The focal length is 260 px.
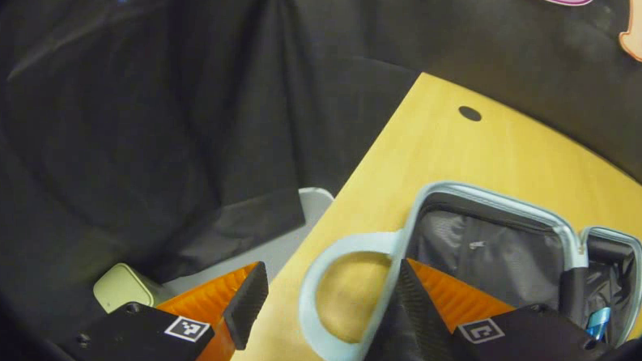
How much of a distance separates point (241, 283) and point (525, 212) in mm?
284

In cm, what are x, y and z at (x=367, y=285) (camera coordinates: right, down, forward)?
(4.3, 11.6, 23.0)

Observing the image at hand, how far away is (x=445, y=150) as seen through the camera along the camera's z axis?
374 mm

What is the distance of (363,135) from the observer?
2.536ft

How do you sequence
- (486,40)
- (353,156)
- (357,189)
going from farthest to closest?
(353,156) → (486,40) → (357,189)

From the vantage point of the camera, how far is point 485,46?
404 mm

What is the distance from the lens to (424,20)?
431 mm

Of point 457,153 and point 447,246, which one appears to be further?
point 457,153

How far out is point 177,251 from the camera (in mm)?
638

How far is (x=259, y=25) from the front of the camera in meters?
0.466

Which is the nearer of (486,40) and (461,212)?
(461,212)

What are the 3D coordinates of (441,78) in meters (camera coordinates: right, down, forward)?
(0.292, -0.277, 0.534)

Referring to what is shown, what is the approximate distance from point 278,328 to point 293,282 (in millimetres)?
55

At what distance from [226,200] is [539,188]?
2.493 feet

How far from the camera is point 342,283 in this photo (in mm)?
232

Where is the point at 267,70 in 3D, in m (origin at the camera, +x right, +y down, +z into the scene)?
(-0.133, -0.298, 0.561)

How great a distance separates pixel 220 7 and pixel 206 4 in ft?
0.113

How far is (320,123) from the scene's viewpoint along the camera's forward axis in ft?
2.515

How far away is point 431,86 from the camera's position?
51.1 cm

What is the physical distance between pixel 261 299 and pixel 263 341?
0.116 metres

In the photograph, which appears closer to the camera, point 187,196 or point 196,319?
point 196,319

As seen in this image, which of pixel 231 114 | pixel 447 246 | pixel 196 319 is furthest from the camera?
pixel 231 114

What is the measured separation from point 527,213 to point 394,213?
16.0 cm
